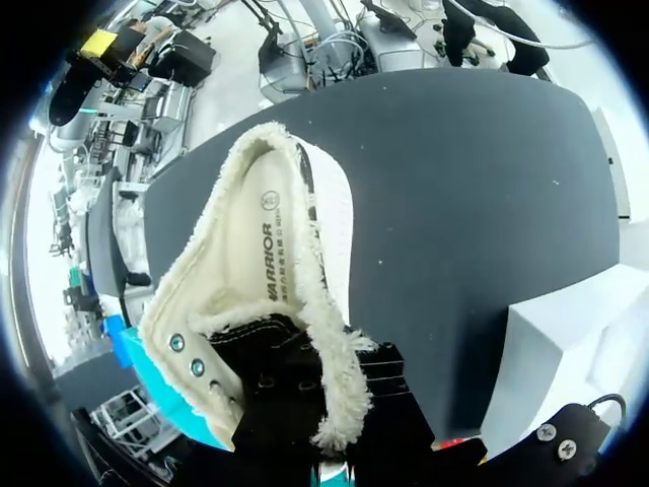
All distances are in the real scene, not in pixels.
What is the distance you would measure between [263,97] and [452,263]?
1.452 meters

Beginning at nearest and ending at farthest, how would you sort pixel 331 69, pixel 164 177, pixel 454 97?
pixel 454 97 < pixel 164 177 < pixel 331 69

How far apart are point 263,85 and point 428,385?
3.939ft

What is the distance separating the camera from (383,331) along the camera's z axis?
0.278 metres

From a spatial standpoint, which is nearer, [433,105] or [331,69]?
[433,105]

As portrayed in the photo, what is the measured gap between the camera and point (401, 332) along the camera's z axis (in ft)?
0.889

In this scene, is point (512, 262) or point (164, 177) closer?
point (512, 262)

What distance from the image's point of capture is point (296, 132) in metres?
0.285

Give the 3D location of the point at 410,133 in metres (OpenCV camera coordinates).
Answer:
(0.105, -0.153, 0.240)

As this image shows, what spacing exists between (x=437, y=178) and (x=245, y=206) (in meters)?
0.231

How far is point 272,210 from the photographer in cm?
11.4

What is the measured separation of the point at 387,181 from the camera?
25.7cm

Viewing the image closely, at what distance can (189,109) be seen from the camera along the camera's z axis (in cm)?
128.5

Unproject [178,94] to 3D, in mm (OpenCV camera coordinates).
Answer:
(-1328, -1350, 1134)

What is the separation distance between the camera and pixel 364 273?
0.278 meters

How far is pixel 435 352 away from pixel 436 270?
0.406 ft

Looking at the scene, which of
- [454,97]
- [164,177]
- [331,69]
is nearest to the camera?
[454,97]

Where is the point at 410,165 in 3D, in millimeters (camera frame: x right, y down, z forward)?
(101, -106, 246)

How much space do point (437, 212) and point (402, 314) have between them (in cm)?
14.1

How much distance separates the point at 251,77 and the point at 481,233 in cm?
171.3

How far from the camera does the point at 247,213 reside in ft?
0.375

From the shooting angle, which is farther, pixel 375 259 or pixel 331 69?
pixel 331 69

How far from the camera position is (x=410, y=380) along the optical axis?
27.2 cm
